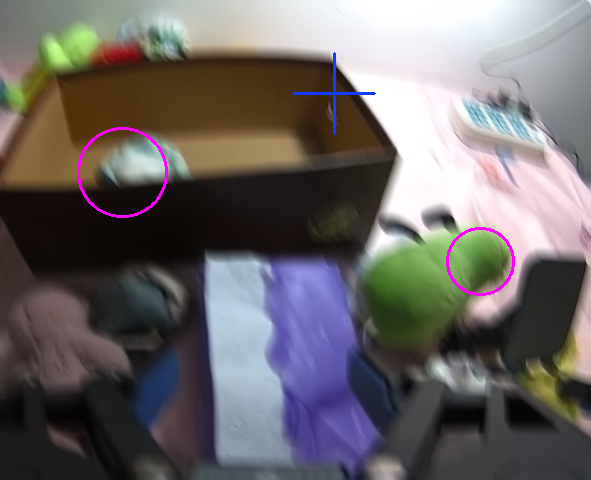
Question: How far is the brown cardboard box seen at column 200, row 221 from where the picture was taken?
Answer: 11.4 inches

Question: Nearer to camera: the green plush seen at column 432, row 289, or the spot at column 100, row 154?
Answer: the green plush seen at column 432, row 289

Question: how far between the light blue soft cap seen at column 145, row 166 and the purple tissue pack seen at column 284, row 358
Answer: 10.7 inches

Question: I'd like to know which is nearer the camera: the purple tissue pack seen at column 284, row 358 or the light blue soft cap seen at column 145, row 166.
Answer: the purple tissue pack

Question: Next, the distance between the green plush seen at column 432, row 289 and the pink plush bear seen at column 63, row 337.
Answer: 10.2 inches

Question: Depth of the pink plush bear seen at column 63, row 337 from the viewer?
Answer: 8.9 inches

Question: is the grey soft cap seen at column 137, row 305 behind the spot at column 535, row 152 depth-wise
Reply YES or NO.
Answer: NO

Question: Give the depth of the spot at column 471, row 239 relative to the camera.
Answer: 11.3 inches

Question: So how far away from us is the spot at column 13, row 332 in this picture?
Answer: 8.5 inches

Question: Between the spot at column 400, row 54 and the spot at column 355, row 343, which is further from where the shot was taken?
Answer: the spot at column 400, row 54

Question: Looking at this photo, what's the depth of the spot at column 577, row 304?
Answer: 9.5 inches

